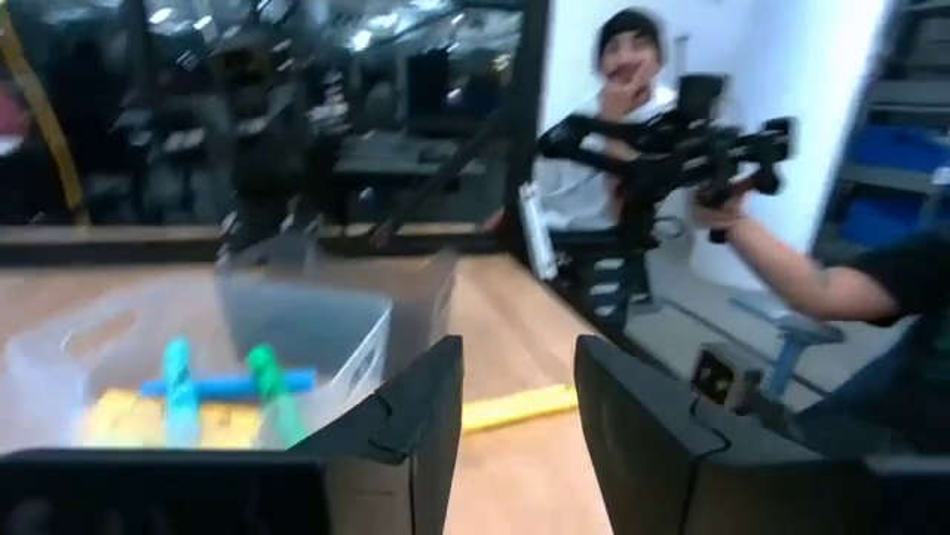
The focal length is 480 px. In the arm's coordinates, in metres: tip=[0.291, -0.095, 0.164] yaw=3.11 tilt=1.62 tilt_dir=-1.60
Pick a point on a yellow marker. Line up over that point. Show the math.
Yellow marker: at (511, 404)
Going straight down, the gripper lands: below the image
Error right in the image ≈ 0.029 m
Error up in the image ≈ 0.242 m
Image right, in the arm's axes = (cos(yaw), sin(yaw)) = (cos(3.11), sin(3.11)) = (-1.000, 0.032)
Image up, in the arm's axes = (-sin(yaw), cos(yaw)) = (-0.032, -1.000)
Move = error right × image right + error up × image up = 0.029 × (-1.000, 0.032) + 0.242 × (-0.032, -1.000) = (-0.037, -0.241) m
New position = tip + move = (0.291, -0.095) + (-0.037, -0.241) = (0.254, -0.336) m
Distance to move = √((-0.037)² + (-0.241)²) = 0.244 m
Lined up to begin with (within 0.02 m)? 0.244 ≥ 0.02, so no
